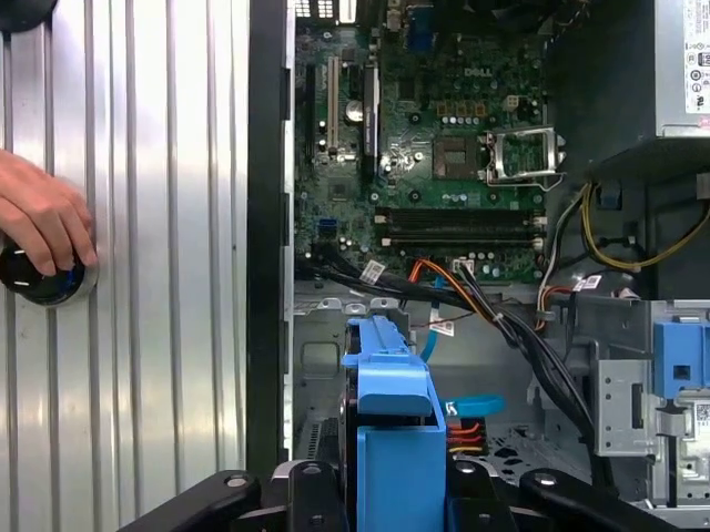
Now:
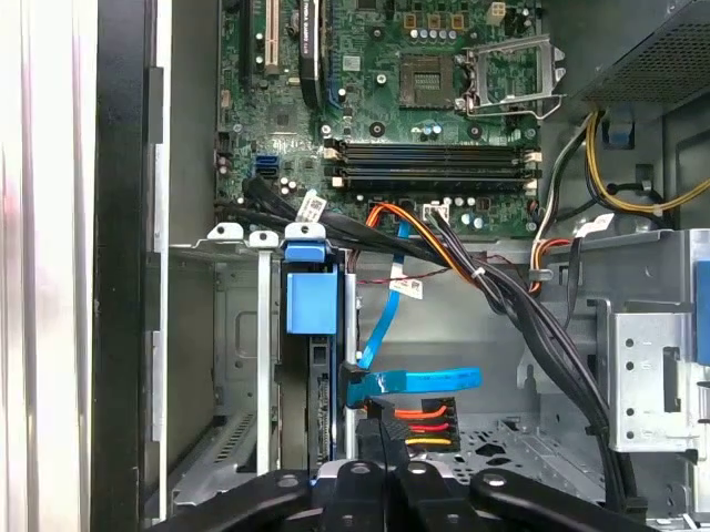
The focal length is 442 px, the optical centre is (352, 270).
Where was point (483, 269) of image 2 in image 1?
[501, 314]
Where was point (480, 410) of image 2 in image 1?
[497, 421]
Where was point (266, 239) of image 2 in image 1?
[357, 309]
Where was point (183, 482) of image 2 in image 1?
hidden
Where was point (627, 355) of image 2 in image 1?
[606, 389]
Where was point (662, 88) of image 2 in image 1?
[641, 172]
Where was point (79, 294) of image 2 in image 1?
[174, 327]
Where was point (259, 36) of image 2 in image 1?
[321, 123]
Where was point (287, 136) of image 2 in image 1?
[343, 202]
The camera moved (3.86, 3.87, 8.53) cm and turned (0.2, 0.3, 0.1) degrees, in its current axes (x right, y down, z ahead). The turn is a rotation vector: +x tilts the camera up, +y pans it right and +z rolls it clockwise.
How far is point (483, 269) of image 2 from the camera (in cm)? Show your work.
Match in image 1: (501, 314)
Lens distortion: small
With the camera's turn undone = (501, 314) rotated by (-0.2, -0.3, -0.1) degrees = (499, 315)
Shift in y = 315 - 269 = 46 px
Pixels from centre = 315 - 270 = 45 px
Depth = (focal length × move down - pixels from centre × move ahead) / shift = (442 × 3.87 - 45 × 8.53) / 46 = (1710.54 - 383.85) / 46 = 1326.69 / 46 = 28.8 cm
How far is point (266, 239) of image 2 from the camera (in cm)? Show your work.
Match in image 1: (357, 309)
Lens distortion: small
With the camera's turn undone = (357, 309) rotated by (-0.2, -0.3, -0.1) degrees = (355, 311)
Shift in x = 355 - 266 = 89 px
Pixels from centre = 355 - 352 = 3 px
Depth = (focal length × move right - pixels from centre × move ahead) / shift = (442 × 3.86 - 3 × 8.53) / 89 = (1706.12 - 25.59) / 89 = 1680.53 / 89 = 18.9 cm
